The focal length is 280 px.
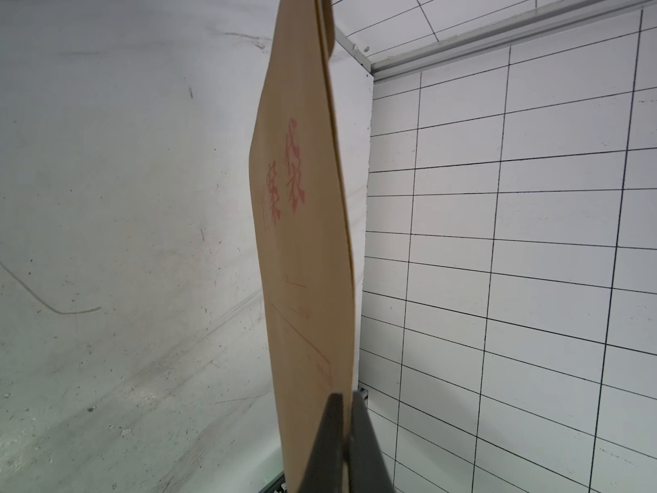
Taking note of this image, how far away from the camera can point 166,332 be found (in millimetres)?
305

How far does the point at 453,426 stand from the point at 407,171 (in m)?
0.505

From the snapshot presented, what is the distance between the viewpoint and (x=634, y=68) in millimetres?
388

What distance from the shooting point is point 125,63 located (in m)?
0.259

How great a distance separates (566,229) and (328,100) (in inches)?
20.83

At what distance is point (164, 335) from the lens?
303 millimetres

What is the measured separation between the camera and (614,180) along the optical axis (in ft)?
1.322

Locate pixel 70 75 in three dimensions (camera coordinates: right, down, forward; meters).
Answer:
(-0.210, -0.130, 0.231)

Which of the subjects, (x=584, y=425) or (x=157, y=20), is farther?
(x=584, y=425)

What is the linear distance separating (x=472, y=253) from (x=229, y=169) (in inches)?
17.71

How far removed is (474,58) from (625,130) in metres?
0.262

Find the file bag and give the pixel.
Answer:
[301, 214]

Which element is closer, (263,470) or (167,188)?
(167,188)

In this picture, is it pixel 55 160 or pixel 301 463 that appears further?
pixel 55 160

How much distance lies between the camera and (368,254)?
2.181 ft

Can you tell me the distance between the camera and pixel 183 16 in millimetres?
296

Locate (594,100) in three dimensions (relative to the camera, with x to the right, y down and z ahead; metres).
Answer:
(0.408, -0.211, 0.414)

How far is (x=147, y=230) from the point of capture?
283 mm
